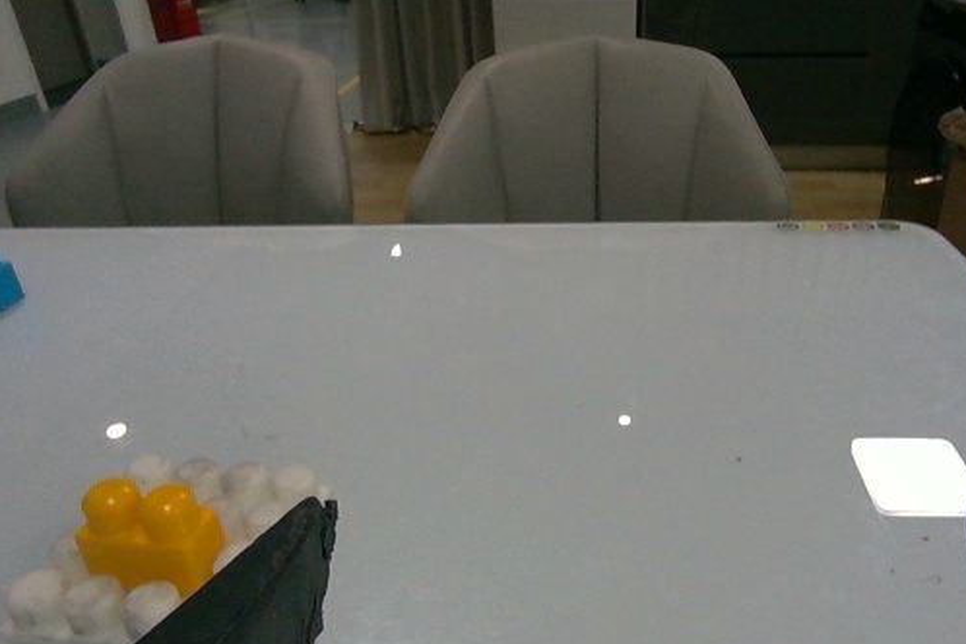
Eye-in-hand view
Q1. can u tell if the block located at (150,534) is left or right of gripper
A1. For the block located at (150,534), it's left.

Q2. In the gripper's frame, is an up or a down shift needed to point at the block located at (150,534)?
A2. You'd move down.

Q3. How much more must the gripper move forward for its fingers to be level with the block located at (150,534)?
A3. 0.208 m.

